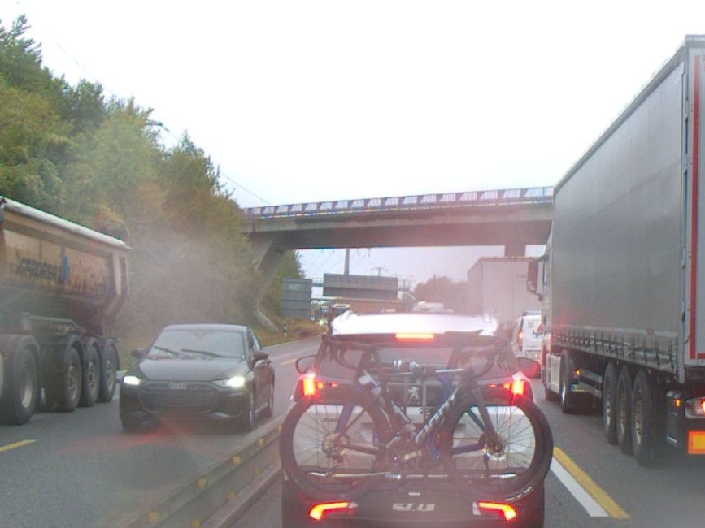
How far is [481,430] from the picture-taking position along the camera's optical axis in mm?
8362

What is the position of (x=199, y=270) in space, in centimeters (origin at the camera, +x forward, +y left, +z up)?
(7127, 811, -36)

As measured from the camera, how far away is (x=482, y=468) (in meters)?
7.91

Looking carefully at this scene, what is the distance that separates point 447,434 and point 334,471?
0.84m

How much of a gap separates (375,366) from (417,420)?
620 millimetres

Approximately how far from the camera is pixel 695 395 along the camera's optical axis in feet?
37.5

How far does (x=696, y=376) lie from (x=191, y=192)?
6729 centimetres

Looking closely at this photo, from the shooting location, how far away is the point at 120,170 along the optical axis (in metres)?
62.1

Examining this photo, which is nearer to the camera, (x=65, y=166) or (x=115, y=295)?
(x=115, y=295)

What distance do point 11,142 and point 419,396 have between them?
42380 mm

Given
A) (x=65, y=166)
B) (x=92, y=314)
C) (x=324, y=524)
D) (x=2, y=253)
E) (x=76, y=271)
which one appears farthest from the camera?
(x=65, y=166)

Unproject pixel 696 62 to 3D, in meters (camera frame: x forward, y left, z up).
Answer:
(11.42, -3.03, 1.70)

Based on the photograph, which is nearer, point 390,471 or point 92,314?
point 390,471

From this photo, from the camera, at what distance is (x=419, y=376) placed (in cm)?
800

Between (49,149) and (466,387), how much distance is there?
1735 inches

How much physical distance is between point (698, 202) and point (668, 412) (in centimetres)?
179

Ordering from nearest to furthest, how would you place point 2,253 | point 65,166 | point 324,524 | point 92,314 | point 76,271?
point 324,524 → point 2,253 → point 76,271 → point 92,314 → point 65,166

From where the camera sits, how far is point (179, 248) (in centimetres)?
6998

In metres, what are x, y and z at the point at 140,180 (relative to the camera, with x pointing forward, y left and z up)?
(65.19, 10.25, 3.82)

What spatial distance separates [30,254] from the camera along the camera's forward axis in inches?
762

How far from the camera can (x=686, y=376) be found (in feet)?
37.5

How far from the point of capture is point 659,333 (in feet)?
43.1

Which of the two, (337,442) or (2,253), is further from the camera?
(2,253)
